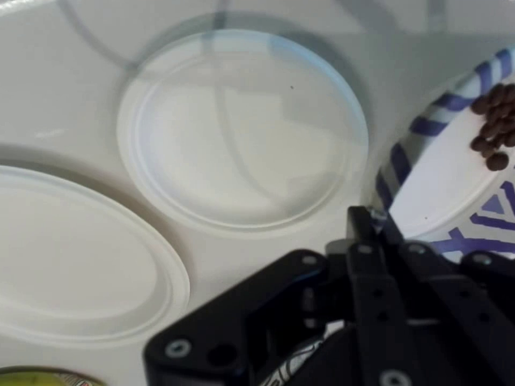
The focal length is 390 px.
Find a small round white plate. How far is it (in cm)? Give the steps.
Location: (242, 133)
Opposite edges: (117, 132), (366, 132)
Size in the image = 366 − 117 = 249 px
Real size ≈ 14.5 cm
Depth = focal length × real size / size in the image = 390 × 14.5 / 249 = 22.7 cm
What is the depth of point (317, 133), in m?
0.240
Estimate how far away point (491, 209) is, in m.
0.187
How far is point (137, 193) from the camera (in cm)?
27.1
